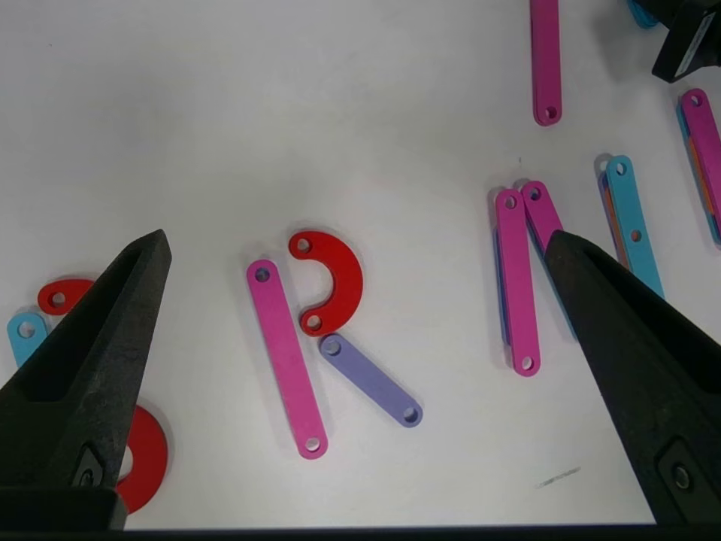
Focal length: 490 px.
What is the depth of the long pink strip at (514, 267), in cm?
34.1
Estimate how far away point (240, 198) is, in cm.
31.2
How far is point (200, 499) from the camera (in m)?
0.31
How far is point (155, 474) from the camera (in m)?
0.30
